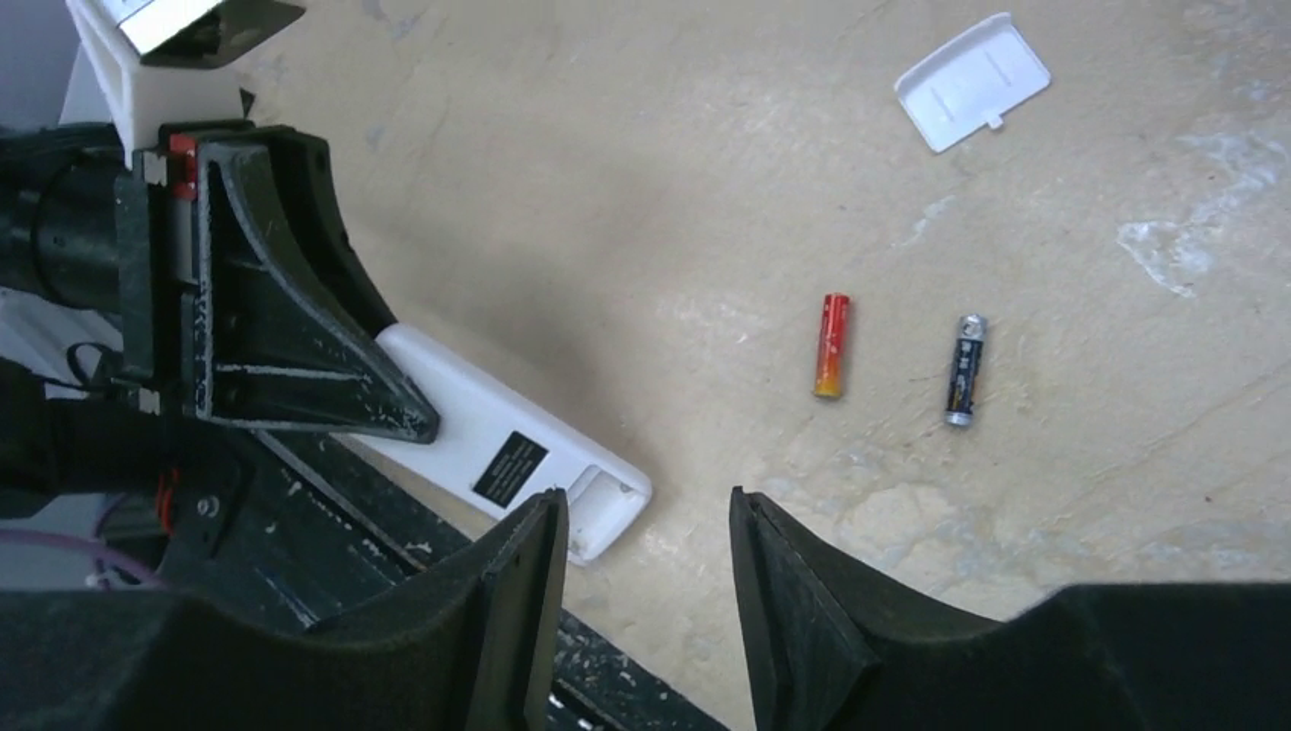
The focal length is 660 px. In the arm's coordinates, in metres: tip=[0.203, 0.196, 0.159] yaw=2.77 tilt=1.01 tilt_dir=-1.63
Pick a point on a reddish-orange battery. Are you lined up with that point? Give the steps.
Reddish-orange battery: pixel (831, 343)
Where the gripper would land, going straight down: (806, 476)
Offset right in the image ≈ 0.015 m
Offset up in the image ≈ 0.054 m
Image right, in the arm's axes = (cos(yaw), sin(yaw)) = (cos(2.77), sin(2.77)) = (-0.932, 0.363)
Image up, in the arm's axes = (-sin(yaw), cos(yaw)) = (-0.363, -0.932)
Move = offset right · image right + offset up · image up = 0.015 · (-0.932, 0.363) + 0.054 · (-0.363, -0.932) = (-0.034, -0.045) m
New position = tip + move = (0.203, 0.196) + (-0.034, -0.045) = (0.169, 0.151) m
Distance to move = √((-0.034)² + (-0.045)²) = 0.056 m
Lined up (within 0.02 m)? 0.056 ≥ 0.02, so no
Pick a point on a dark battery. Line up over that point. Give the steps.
Dark battery: pixel (965, 361)
Where the gripper would land, going straight down: (806, 476)
Offset right in the image ≈ 0.065 m
Offset up in the image ≈ 0.043 m
Image right, in the arm's axes = (cos(yaw), sin(yaw)) = (cos(2.77), sin(2.77)) = (-0.932, 0.363)
Image up, in the arm's axes = (-sin(yaw), cos(yaw)) = (-0.363, -0.932)
Move = offset right · image right + offset up · image up = 0.065 · (-0.932, 0.363) + 0.043 · (-0.363, -0.932) = (-0.076, -0.016) m
New position = tip + move = (0.203, 0.196) + (-0.076, -0.016) = (0.127, 0.180) m
Distance to move = √((-0.076)² + (-0.016)²) = 0.078 m
Lined up to begin with (within 0.02 m)? 0.078 ≥ 0.02, so no
